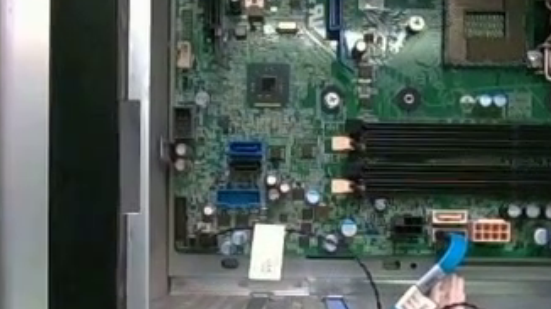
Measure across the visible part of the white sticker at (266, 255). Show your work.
True size ≈ 2.4 cm
Edge pixels: (264, 279), (269, 225)
Apparent size = √((269 - 264)² + (279 - 225)²) = 54 px
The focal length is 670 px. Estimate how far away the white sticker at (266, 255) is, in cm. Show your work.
Depth = focal length × true size / apparent size = 670 × 2.4 / 54 = 29.8 cm
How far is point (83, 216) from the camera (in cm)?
18.5
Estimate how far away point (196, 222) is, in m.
0.339
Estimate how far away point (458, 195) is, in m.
0.337
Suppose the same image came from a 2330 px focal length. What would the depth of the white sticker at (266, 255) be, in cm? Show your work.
Depth = focal length × true size / apparent size = 2330 × 2.4 / 54 = 103.6 cm
